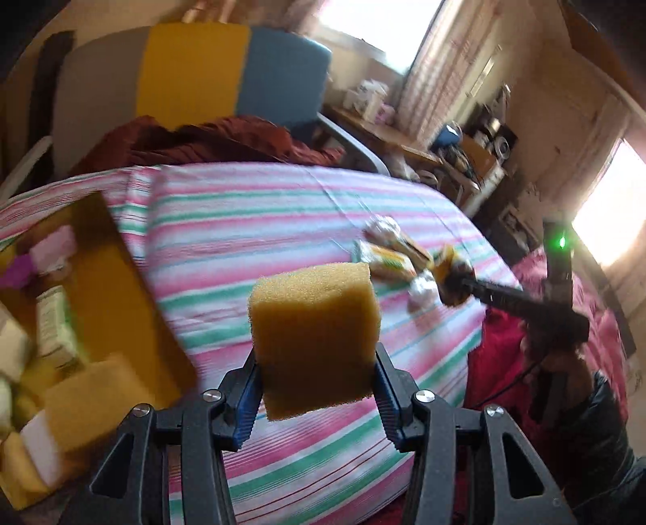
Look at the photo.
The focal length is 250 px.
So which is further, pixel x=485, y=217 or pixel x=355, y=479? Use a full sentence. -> In terms of distance to the camera, between pixel x=485, y=217 and pixel x=355, y=479 the larger belongs to pixel x=485, y=217.
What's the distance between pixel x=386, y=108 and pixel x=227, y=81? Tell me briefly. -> The straight-line distance between pixel x=386, y=108 and pixel x=227, y=81 is 0.953 metres.
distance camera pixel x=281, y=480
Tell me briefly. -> Pixel x=281, y=480 has a depth from the camera of 0.150 metres.
